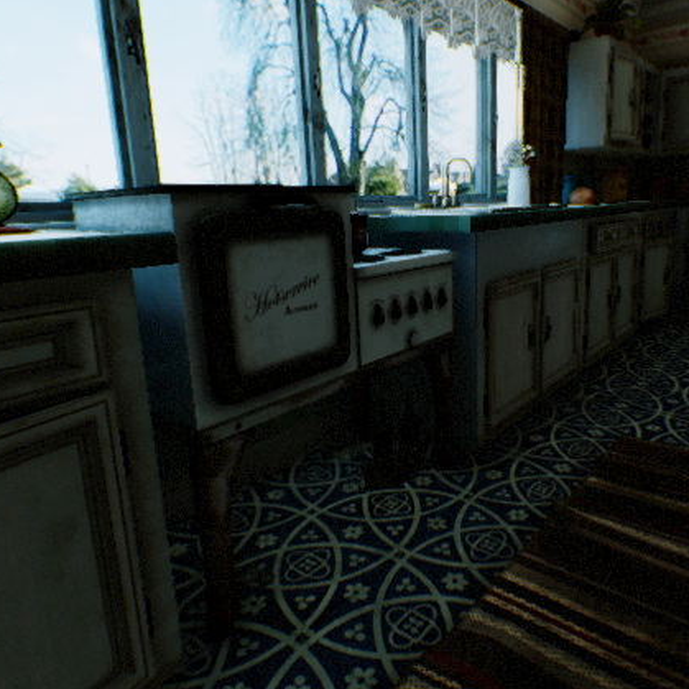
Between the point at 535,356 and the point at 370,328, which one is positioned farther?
the point at 535,356

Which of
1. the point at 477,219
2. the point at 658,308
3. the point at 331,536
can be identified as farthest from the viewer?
the point at 658,308

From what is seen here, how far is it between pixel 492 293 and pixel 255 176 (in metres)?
72.9

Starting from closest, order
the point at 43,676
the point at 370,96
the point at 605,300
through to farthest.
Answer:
the point at 43,676 → the point at 605,300 → the point at 370,96

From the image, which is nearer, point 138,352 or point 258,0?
point 138,352

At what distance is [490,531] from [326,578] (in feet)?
1.99

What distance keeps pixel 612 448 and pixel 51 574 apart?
2.21 m

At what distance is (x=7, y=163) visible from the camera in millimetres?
60298

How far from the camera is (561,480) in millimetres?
2193

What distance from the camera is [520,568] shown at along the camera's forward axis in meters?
1.68

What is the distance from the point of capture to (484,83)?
356 cm

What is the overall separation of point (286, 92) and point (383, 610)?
7435 cm

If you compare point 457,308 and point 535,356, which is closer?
point 457,308

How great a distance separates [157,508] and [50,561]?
0.76 ft

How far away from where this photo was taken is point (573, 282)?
3.04 metres

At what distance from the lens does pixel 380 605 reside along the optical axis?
1.63 meters

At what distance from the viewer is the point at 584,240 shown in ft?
10.2

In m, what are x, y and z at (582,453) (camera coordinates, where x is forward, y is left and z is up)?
(2.40, -1.13, -0.51)

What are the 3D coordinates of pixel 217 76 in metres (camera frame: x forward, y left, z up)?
(64.92, 15.33, 33.25)

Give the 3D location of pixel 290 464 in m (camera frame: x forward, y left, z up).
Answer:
(2.55, 0.24, -0.55)

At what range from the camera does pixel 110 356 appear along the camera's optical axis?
1170 mm

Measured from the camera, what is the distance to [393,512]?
2.09 meters

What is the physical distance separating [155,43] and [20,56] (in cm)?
1355
